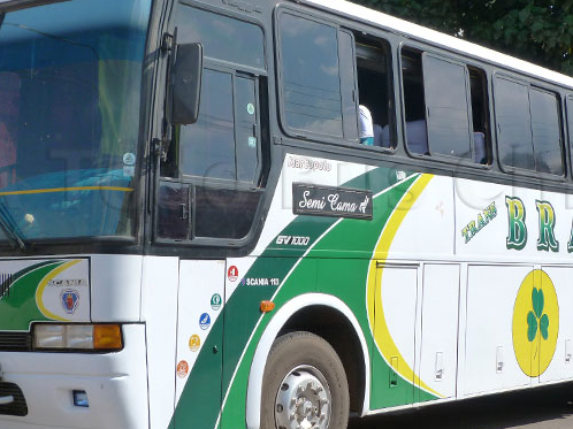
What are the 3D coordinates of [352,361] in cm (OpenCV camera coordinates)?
(47, 105, 730)

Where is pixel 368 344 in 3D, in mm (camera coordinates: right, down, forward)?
(587, 925, 7263)

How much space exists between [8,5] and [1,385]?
7.80 feet

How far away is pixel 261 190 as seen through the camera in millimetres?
6452

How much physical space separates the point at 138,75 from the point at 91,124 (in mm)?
395

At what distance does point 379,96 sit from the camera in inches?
307

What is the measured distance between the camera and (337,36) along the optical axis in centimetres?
734

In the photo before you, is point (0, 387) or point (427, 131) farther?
point (427, 131)

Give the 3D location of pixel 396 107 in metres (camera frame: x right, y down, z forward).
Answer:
(0.84, -0.82, 7.76)

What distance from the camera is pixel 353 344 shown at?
7225mm

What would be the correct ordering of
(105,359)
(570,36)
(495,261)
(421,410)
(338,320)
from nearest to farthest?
(105,359) < (338,320) < (495,261) < (421,410) < (570,36)

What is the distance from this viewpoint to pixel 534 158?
9513 mm

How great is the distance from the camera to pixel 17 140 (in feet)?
19.9

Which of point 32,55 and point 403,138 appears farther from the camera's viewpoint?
point 403,138

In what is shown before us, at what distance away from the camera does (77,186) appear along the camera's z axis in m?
5.72

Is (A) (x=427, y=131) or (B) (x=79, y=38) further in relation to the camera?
(A) (x=427, y=131)

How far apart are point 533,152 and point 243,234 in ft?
13.7

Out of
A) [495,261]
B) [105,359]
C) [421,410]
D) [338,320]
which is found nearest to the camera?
[105,359]

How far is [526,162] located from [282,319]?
3805 mm

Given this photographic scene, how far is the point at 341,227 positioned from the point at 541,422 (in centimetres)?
423

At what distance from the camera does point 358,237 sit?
23.8 ft

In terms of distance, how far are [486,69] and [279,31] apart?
290 cm

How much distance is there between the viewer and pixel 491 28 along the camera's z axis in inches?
583
